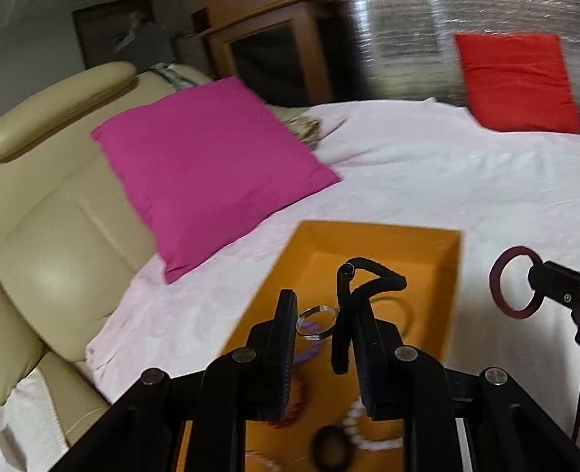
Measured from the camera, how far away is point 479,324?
0.26 metres

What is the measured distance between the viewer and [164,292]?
474mm

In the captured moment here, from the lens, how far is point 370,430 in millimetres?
221

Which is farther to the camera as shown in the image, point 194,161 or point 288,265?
point 194,161

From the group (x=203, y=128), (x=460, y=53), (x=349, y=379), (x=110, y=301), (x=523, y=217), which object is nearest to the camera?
(x=349, y=379)

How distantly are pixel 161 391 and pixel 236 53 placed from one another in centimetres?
115.4

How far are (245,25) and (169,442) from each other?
1.13 m

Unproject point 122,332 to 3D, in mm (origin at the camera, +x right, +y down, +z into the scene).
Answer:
(-286, 164, 432)

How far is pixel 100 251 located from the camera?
47.9cm

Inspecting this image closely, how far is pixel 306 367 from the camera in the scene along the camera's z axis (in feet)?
0.96

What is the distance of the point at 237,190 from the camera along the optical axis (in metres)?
0.51

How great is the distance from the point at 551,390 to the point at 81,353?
2.257 feet

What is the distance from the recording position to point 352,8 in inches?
33.55

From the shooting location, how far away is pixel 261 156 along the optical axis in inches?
21.68

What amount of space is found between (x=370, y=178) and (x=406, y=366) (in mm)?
563

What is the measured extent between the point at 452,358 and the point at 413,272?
0.12 m

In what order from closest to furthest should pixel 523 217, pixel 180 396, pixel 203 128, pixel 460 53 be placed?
pixel 180 396
pixel 523 217
pixel 203 128
pixel 460 53

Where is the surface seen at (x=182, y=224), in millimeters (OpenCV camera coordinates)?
(-179, -18, 479)

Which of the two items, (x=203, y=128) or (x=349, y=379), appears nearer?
(x=349, y=379)

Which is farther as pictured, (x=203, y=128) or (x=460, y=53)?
(x=460, y=53)

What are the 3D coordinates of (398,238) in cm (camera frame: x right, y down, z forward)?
(12.3, 0.4, 32.8)

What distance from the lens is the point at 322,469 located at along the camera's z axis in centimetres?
20.7

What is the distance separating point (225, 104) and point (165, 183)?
0.23 metres
